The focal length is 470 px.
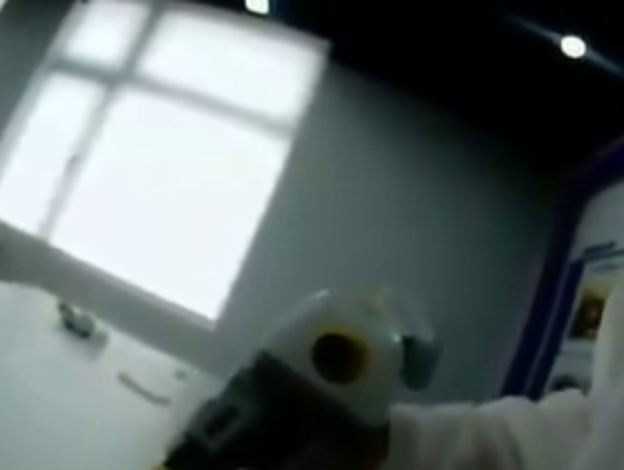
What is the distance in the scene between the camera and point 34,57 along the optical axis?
2.50 meters

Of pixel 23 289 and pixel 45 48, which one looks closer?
pixel 23 289

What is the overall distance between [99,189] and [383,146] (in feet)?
5.16

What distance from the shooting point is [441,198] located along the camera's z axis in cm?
251.6

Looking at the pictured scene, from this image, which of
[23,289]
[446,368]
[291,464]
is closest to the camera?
[291,464]

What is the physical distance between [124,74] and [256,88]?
781 mm

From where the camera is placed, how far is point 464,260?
8.092ft

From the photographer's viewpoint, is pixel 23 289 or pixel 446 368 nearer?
pixel 23 289

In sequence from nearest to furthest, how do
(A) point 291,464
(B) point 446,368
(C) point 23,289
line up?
(A) point 291,464, (C) point 23,289, (B) point 446,368

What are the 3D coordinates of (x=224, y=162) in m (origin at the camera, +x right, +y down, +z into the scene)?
(-0.456, -0.393, 2.499)

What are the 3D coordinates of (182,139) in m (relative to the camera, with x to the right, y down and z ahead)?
(-0.689, -0.530, 2.497)

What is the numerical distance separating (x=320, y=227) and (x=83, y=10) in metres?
2.04

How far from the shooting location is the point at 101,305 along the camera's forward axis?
2327 millimetres

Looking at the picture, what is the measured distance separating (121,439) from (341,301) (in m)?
0.77

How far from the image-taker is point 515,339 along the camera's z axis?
2.42 m

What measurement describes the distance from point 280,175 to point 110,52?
1.29 metres

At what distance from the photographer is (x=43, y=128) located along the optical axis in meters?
2.44

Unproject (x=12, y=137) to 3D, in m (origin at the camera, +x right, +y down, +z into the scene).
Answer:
(-1.759, -0.646, 2.412)

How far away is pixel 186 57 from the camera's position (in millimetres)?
2570

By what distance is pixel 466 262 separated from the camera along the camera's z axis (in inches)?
97.12

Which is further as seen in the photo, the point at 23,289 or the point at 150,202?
the point at 150,202

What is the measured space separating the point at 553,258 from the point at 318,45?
5.736ft

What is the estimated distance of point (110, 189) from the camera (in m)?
2.43
